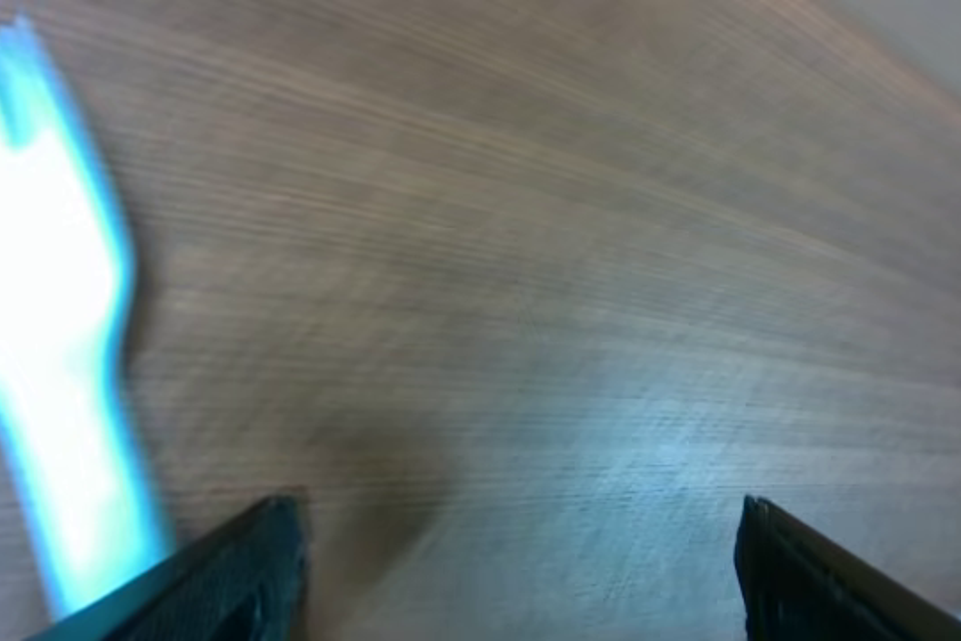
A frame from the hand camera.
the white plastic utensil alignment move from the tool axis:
left: 0.073 m, then up: 0.042 m
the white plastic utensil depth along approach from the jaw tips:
0.013 m
